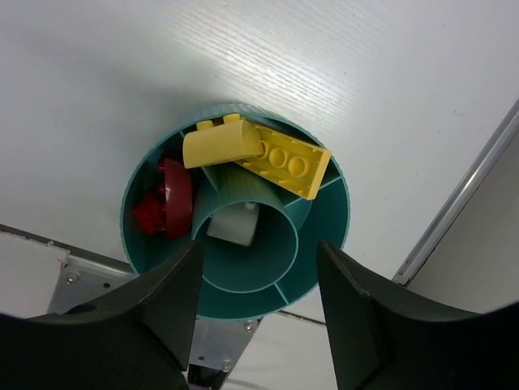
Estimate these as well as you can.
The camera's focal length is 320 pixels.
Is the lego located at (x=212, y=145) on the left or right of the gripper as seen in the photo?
To grasp the lego located at (x=212, y=145), the jaws have to slide left.
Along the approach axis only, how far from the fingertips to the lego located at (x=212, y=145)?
To be level with the lego located at (x=212, y=145), the gripper must still advance 0.042 m.
